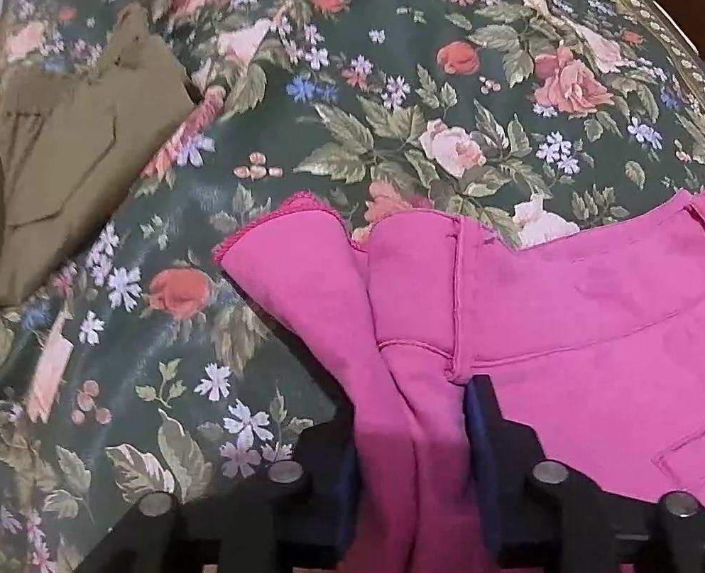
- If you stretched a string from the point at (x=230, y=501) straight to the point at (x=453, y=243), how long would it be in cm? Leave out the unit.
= 9.4
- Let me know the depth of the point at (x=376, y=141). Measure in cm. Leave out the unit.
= 19.3
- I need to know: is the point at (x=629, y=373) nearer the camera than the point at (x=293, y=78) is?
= Yes
